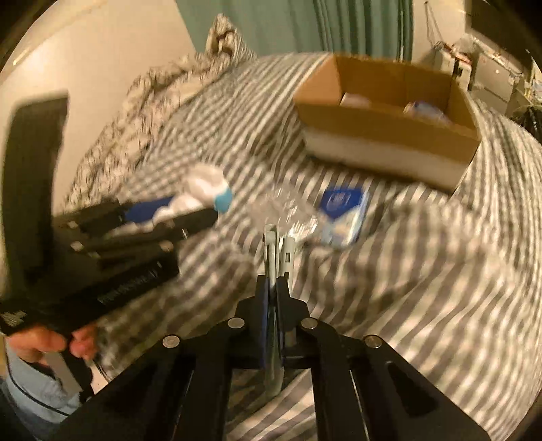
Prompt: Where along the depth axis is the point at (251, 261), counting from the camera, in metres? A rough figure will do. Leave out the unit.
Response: 0.20

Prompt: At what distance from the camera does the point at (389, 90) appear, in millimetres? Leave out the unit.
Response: 258

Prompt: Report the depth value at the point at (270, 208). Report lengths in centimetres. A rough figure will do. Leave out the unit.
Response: 23

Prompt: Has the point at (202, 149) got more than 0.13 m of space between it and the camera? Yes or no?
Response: yes

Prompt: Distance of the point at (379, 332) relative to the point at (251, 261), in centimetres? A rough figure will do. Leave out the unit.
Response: 13

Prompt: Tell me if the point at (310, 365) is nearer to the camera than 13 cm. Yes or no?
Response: yes

